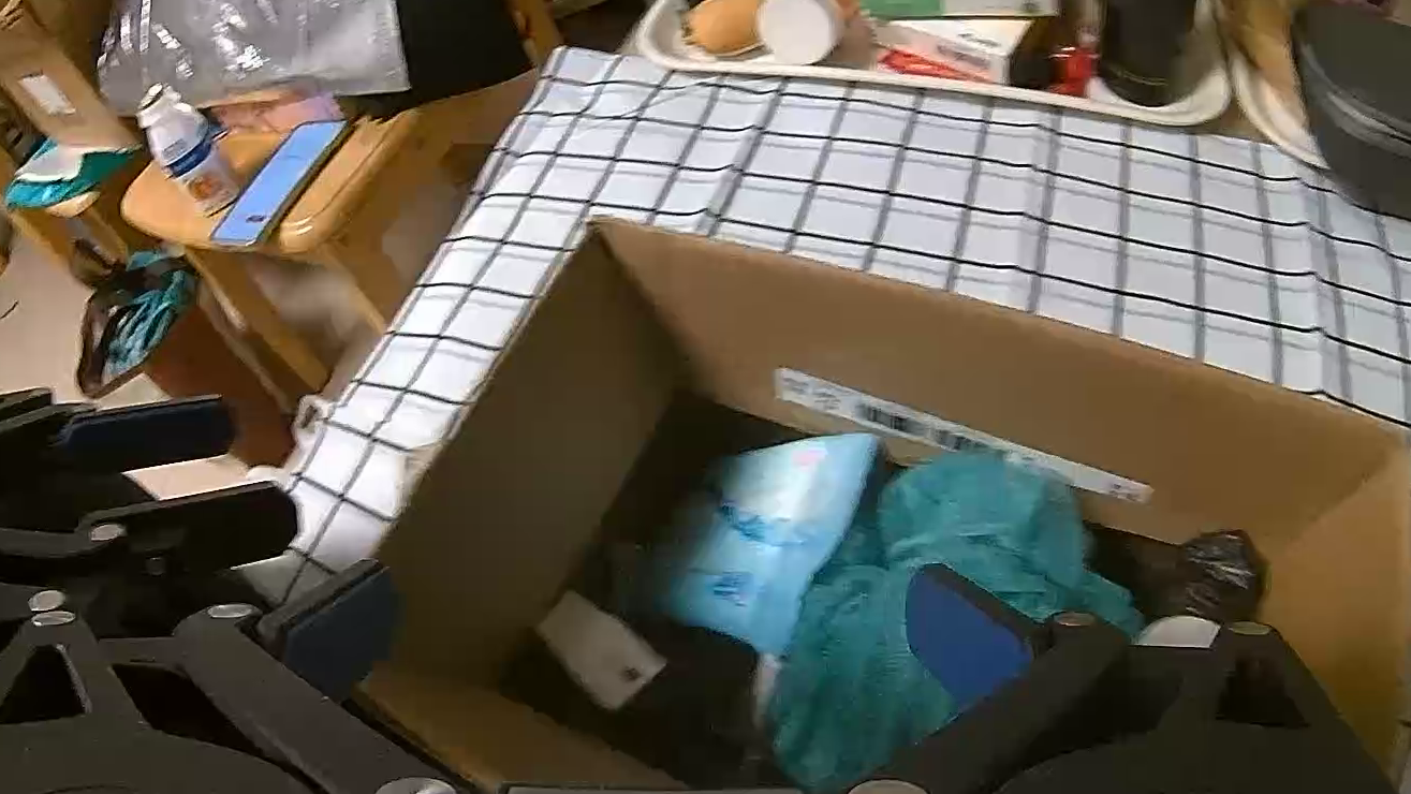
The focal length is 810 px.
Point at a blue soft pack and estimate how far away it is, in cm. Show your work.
Pixel: (740, 553)
Edges: (705, 626), (803, 440)
Size in pixels = √((803 - 705)² + (626 - 440)²) = 210 px
True size ≈ 7.3 cm
Distance from the camera = focal length × true size / size in pixels = 810 × 7.3 / 210 = 28.2 cm
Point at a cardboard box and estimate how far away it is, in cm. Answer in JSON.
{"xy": [1170, 446], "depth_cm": 19.3}
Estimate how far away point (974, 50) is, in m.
0.459
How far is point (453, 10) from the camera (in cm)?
67.5
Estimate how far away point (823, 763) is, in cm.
21.0
